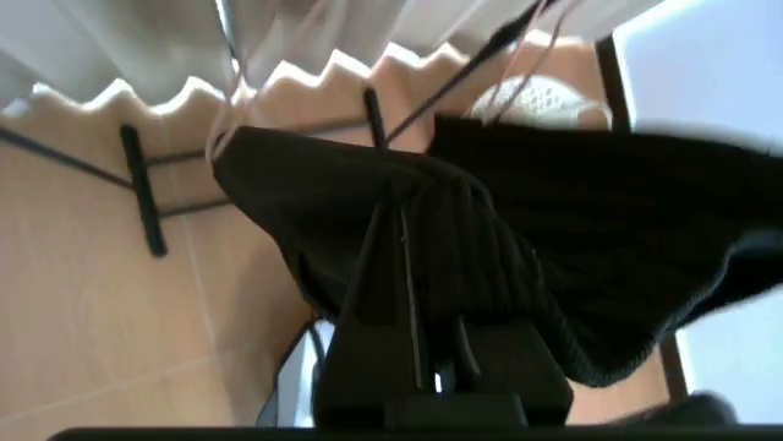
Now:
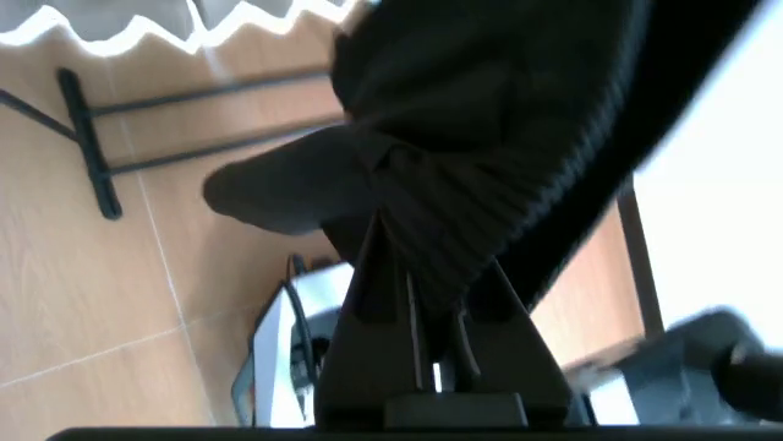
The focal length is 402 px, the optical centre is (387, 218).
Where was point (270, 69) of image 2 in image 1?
[304, 122]
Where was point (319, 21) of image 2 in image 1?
[349, 75]
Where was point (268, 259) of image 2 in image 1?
[295, 297]
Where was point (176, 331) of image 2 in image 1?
[209, 361]
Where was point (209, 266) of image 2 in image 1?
[241, 302]
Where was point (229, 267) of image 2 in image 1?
[259, 304]
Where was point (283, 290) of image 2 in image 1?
[307, 332]
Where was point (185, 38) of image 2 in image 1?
[230, 95]
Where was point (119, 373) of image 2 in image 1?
[157, 398]
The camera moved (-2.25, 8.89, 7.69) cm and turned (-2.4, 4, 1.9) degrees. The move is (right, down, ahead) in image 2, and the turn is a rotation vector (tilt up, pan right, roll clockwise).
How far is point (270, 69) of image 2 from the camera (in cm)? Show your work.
Match in image 1: (304, 122)
Lens distortion: small
With the camera's turn undone = (304, 122) rotated by (2.4, -4, -1.9) degrees = (270, 106)
Shift in y = 106 - 69 = 37 px
Pixels from centre = 106 - 218 = -112 px
Depth = (focal length · move down - pixels from centre · move ahead) / shift = (402 · 8.89 - (-112) · 7.69) / 37 = (3573.78 - (-861.28)) / 37 = 4435.06 / 37 = 119.9 cm
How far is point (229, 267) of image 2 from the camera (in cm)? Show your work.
Match in image 1: (259, 304)
Lens distortion: small
With the camera's turn undone = (259, 304) rotated by (2.4, -4, -1.9) degrees = (231, 293)
Shift in y = 293 - 267 = 26 px
Pixels from centre = 293 - 218 = 75 px
Depth = (focal length · move down - pixels from centre · move ahead) / shift = (402 · 8.89 - 75 · 7.69) / 26 = (3573.78 - 576.75) / 26 = 2997.03 / 26 = 115.3 cm
